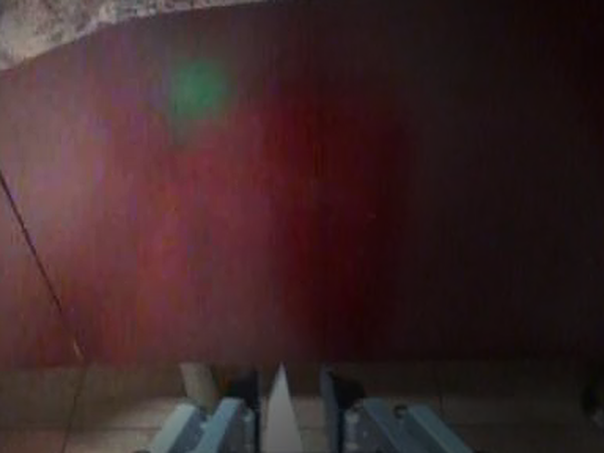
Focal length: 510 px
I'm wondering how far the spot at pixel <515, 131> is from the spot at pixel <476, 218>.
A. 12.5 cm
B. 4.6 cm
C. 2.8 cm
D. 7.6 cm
D.
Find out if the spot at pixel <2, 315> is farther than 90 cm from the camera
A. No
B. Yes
A.
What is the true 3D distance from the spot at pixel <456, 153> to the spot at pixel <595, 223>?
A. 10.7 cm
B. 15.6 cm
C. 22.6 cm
B.
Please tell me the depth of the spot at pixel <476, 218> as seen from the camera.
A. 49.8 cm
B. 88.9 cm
A.
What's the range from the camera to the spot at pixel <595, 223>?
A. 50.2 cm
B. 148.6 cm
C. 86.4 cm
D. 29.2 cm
A.
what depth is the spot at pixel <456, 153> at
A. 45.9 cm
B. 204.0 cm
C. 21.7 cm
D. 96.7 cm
A.
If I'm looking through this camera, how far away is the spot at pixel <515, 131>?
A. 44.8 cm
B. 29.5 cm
A.
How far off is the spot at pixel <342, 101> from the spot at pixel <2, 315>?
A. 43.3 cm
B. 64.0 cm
A.
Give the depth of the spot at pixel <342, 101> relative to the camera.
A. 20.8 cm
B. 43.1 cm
B.
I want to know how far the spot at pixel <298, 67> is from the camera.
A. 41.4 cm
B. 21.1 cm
A.
